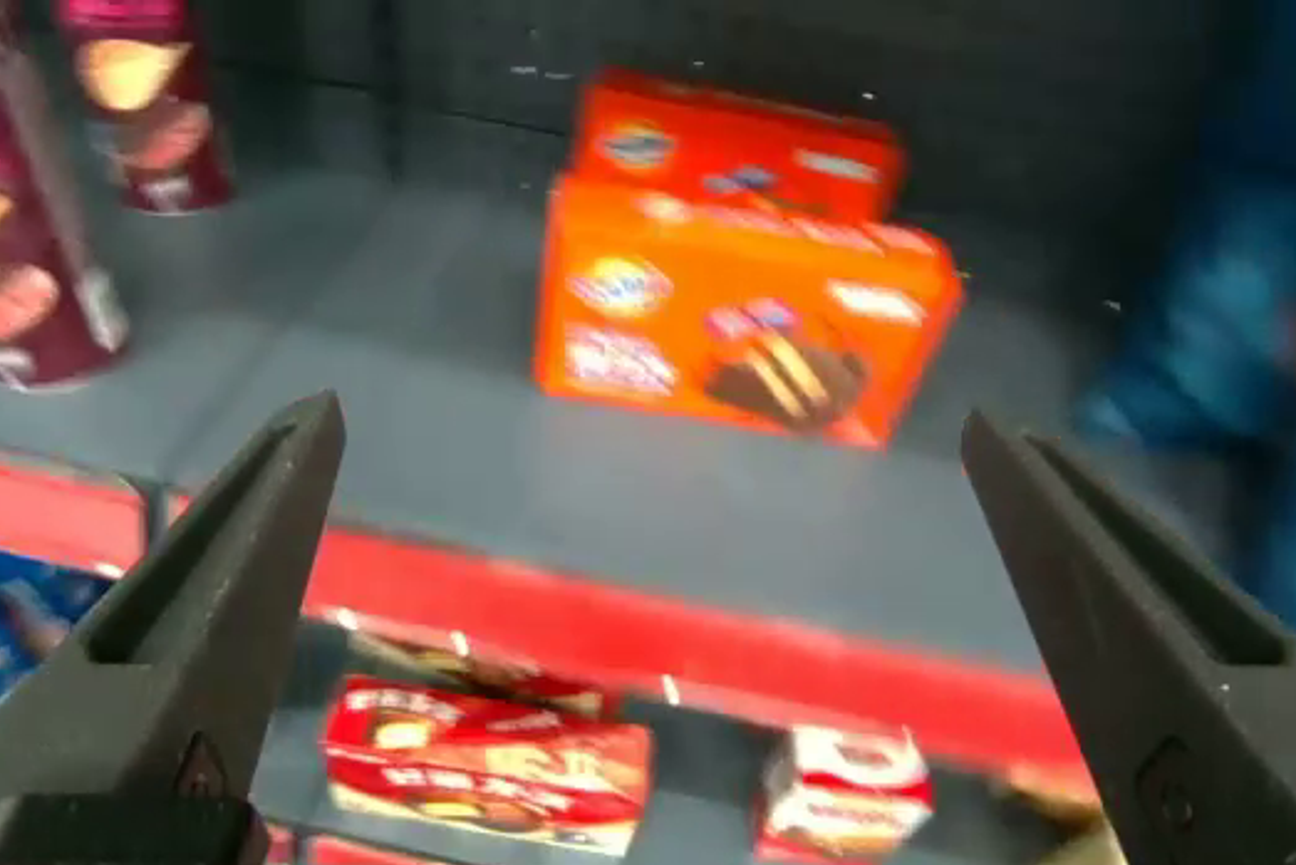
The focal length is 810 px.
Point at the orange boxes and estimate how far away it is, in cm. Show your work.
Position in the image: (742, 313)
Edge pixels: (544, 282), (936, 345)
Apparent size = √((936 - 544)² + (345 - 282)²) = 397 px
True size ≈ 16.5 cm
Depth = focal length · true size / apparent size = 810 · 16.5 / 397 = 33.7 cm
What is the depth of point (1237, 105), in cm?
37.7
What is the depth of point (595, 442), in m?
0.368
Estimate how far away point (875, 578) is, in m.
0.330
